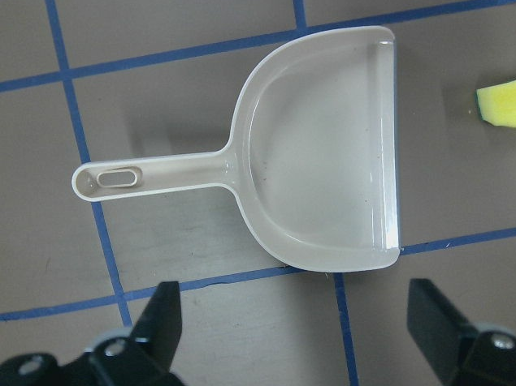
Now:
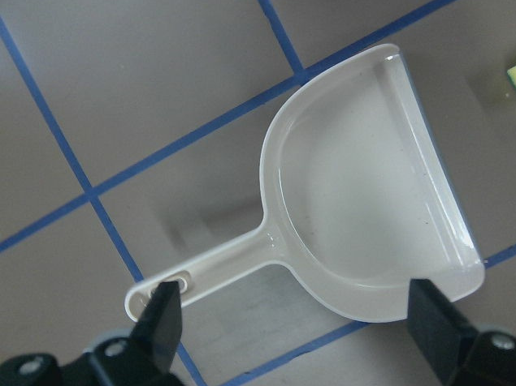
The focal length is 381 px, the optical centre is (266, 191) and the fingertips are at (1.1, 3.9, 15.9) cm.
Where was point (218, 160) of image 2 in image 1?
[201, 84]
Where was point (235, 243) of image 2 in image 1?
[192, 157]
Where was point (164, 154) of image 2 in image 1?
[151, 61]
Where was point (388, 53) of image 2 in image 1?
[384, 38]
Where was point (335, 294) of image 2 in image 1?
[267, 236]
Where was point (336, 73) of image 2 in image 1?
[332, 38]
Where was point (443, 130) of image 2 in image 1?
[406, 124]
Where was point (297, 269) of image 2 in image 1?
[242, 200]
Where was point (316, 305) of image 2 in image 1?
[247, 243]
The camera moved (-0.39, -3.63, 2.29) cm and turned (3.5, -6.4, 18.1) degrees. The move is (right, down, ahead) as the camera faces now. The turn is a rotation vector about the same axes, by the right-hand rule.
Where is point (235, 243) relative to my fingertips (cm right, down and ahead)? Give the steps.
In image 1: (192, 157)
Lens distortion: small
Corrected for the turn = (192, 157) rotated by (-3.5, 6.4, -18.1) degrees = (232, 198)
Disparity in y = 198 − 243 = -45 px
Pixels from centre = 198 − 191 = 7 px
Depth = (focal length × move down − pixels from centre × move ahead) / disparity = (381 × (-3.63) − 7 × 2.29) / (-45) = (-1383.03 − 16.03) / (-45) = -1399.06 / (-45) = 31.1 cm
Right of the camera = (x − centre x) × depth / focal length = (235 − 266) × 31.1 / 381 = -2.5 cm
Down from the camera = (y − centre y) × depth / focal length = (243 − 191) × 31.1 / 381 = 4.2 cm
From the fingertips = (right, down, depth) − fingertips = (-2.5, 4.2, 31.1) − (1.1, 3.9, 15.9) = (-3.6, 0.3, 15.2) cm
If I closed now, would that point be between the fingertips? no
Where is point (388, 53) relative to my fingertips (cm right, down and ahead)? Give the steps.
In image 1: (384, 38)
Lens distortion: small
Corrected for the turn = (384, 38) rotated by (-3.5, 6.4, -18.1) degrees = (377, 24)
Disparity in y = 24 − 53 = -29 px
Pixels from centre = 24 − 191 = -167 px
Depth = (focal length × move down − pixels from centre × move ahead) / disparity = (381 × (-3.63) − (-167) × 2.29) / (-29) = (-1383.03 − (-382.43)) / (-29) = -1000.6 / (-29) = 34.5 cm
Right of the camera = (x − centre x) × depth / focal length = (388 − 266) × 34.5 / 381 = 11.0 cm
Down from the camera = (y − centre y) × depth / focal length = (53 − 191) × 34.5 / 381 = -12.5 cm
From the fingertips = (right, down, depth) − fingertips = (11.0, -12.5, 34.5) − (1.1, 3.9, 15.9) = (9.9, -16.4, 18.6) cm
If I closed now, would that point be between the fingertips? no
